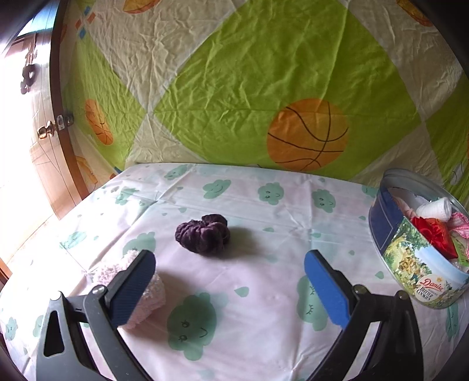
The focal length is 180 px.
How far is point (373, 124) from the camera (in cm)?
21.2
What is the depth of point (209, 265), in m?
0.184
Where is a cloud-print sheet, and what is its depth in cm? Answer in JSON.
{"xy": [252, 293], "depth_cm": 15.3}
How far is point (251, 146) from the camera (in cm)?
32.0
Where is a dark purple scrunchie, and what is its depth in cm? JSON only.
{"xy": [203, 233], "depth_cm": 18.2}
